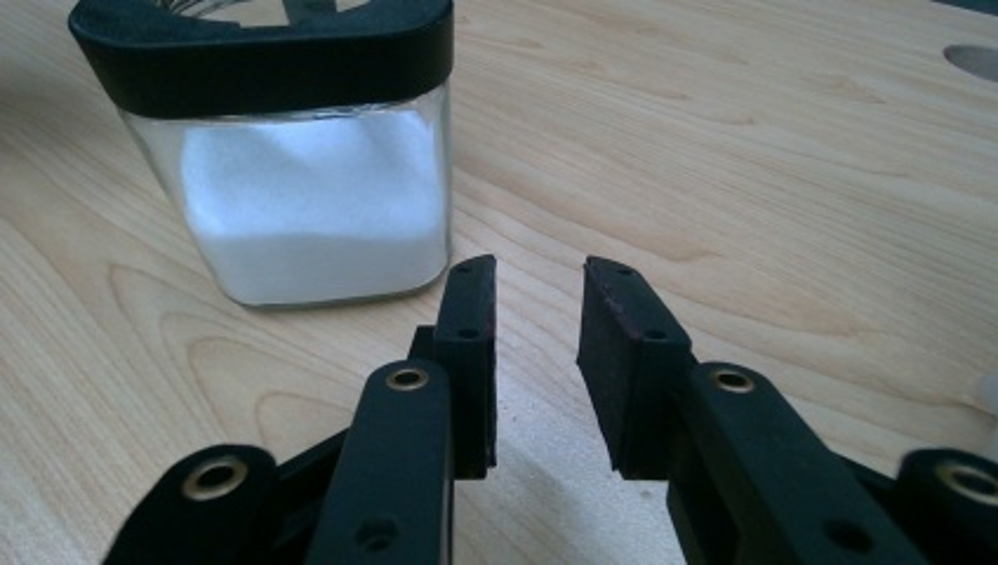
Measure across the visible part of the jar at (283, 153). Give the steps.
True size ≈ 6.7 cm
Edge pixels: (144, 153), (448, 153)
Apparent size = 448 − 144 = 304 px
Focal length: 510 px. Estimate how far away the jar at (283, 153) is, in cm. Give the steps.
Depth = focal length × true size ÷ apparent size = 510 × 6.7 ÷ 304 = 11.2 cm
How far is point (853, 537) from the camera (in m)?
0.048
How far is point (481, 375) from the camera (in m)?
0.075
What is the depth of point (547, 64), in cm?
26.2
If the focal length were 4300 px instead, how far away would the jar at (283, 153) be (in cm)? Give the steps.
Depth = focal length × true size ÷ apparent size = 4300 × 6.7 ÷ 304 = 94.8 cm
